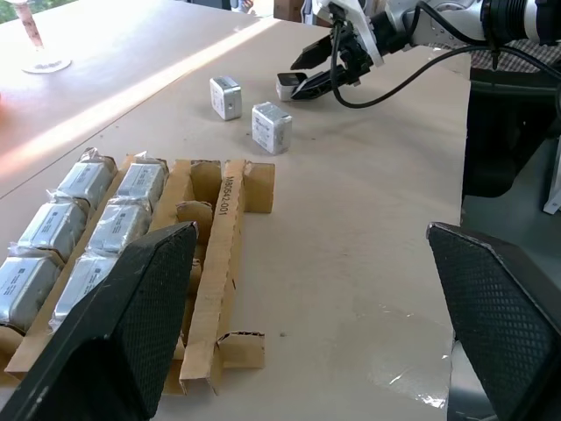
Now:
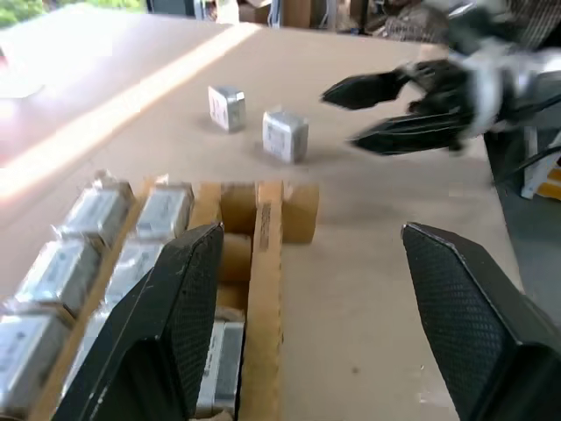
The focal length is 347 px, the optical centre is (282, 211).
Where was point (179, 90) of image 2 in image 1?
[187, 78]
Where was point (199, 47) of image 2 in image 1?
[215, 38]
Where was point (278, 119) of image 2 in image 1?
[264, 112]
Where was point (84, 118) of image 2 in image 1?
[99, 98]
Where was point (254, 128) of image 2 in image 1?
[247, 119]
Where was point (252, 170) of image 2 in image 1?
[236, 157]
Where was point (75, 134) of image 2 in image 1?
[89, 111]
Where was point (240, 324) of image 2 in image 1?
hidden
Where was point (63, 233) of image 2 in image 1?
[56, 196]
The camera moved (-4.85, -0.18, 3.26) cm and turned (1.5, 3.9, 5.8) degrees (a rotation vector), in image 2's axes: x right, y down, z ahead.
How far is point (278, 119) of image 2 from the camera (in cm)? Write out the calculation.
In image 1: (264, 112)
Lens distortion: small
With the camera's turn undone = (264, 112) rotated by (-1.5, -3.9, -5.8) degrees = (231, 125)
Disparity in x = 231 − 278 = -47 px
Pixels from centre = 231 − 282 = -51 px
Depth = (focal length × move right − pixels from centre × move ahead) ÷ disparity = (347 × (-4.85) − (-51) × 3.26) ÷ (-47) = (-1682.95 − (-166.26)) ÷ (-47) = -1516.69 ÷ (-47) = 32.3 cm
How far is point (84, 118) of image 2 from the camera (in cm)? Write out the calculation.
In image 1: (99, 98)
Lens distortion: small
With the camera's turn undone = (99, 98) rotated by (-1.5, -3.9, -5.8) degrees = (59, 124)
Disparity in x = 59 − 84 = -25 px
Pixels from centre = 59 − 282 = -223 px
Depth = (focal length × move right − pixels from centre × move ahead) ÷ disparity = (347 × (-4.85) − (-223) × 3.26) ÷ (-25) = (-1682.95 − (-726.98)) ÷ (-25) = -955.97 ÷ (-25) = 38.2 cm
